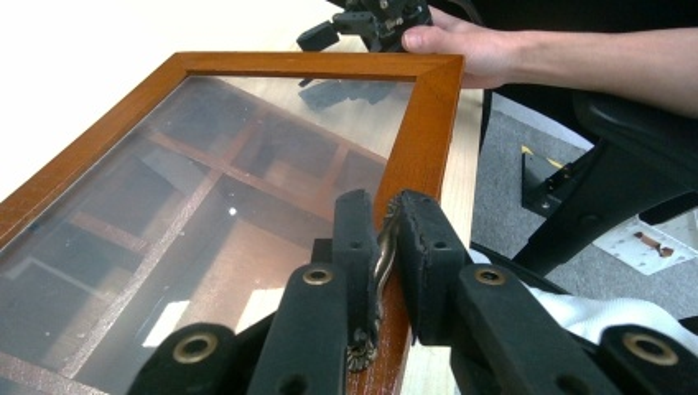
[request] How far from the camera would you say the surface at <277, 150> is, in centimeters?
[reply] Maybe 20.4cm.
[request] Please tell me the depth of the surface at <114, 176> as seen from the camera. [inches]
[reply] It's about 7.9in away.
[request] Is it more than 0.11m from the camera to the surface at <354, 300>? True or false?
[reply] false
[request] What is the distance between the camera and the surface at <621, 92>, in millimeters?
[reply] I'd say 335mm.
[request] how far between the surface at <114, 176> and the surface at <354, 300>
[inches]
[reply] Straight line: 7.2in.
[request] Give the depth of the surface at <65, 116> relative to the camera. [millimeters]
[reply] The surface at <65, 116> sits about 260mm away.
